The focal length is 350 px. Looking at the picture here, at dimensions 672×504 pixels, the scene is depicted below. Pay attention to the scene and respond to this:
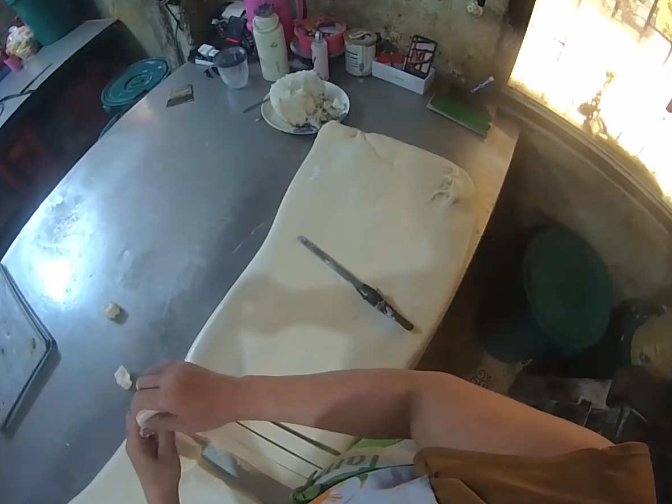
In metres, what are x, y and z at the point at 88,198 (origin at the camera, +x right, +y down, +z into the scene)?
(-0.725, -0.178, 0.846)

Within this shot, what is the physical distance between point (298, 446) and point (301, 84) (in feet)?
2.98

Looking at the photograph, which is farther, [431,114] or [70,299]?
[431,114]

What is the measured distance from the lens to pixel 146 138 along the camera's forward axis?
3.127ft

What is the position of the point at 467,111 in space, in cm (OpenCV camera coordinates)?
(41.0, -42.8, 95.5)

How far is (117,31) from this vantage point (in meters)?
1.49

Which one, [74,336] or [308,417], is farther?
[74,336]

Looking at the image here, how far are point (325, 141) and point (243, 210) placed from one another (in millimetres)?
269

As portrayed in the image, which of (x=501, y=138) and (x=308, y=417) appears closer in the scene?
(x=308, y=417)

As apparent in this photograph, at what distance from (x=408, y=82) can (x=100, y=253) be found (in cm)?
100.9

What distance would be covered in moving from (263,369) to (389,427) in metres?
0.32

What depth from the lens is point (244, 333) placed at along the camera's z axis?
64.0 cm

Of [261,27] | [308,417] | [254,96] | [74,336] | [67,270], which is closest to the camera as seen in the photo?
[308,417]

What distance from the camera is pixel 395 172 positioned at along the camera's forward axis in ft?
2.70

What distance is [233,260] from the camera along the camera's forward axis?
74.3 cm

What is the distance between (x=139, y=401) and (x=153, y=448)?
0.07 meters

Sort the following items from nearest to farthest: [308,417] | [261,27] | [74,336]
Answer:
[308,417]
[74,336]
[261,27]

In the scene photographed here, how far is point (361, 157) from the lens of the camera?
83.8cm

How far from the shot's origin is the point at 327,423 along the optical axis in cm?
36.0

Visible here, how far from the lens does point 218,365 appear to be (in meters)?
0.61

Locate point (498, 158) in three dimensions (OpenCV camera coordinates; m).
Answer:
(0.480, -0.277, 0.924)

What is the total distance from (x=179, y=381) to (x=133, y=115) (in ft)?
3.37

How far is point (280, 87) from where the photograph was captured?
89.0 cm
